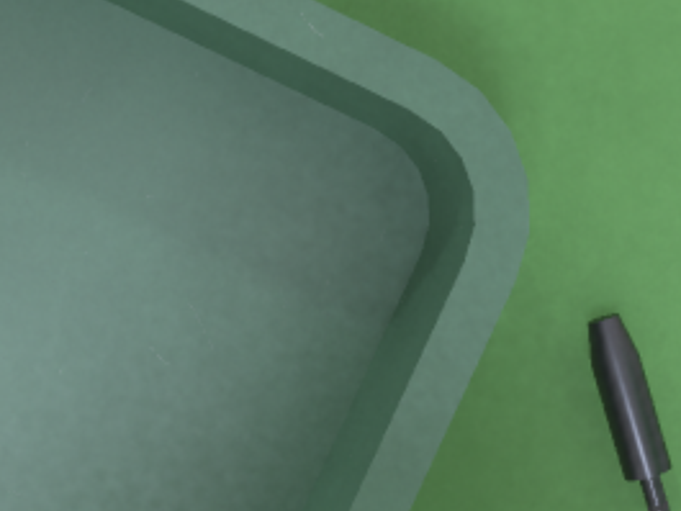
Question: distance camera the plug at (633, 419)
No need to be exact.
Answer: 0.24 m

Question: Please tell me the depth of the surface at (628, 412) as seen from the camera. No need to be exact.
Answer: 0.24 m

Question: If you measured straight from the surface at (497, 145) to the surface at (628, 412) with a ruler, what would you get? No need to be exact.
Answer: 0.06 m

